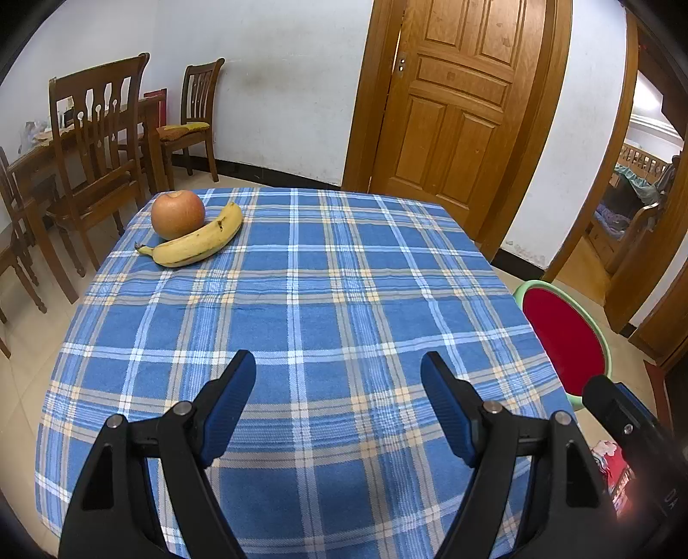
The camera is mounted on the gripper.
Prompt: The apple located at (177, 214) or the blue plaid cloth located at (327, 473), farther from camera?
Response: The apple.

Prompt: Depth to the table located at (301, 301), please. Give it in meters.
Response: Around 0.258 m.

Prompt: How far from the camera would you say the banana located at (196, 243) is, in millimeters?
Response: Around 256 mm.

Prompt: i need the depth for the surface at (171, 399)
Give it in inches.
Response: Around 6.4 in.

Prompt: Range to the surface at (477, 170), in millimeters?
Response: Around 1282 mm.

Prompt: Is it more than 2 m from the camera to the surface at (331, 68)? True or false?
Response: False.

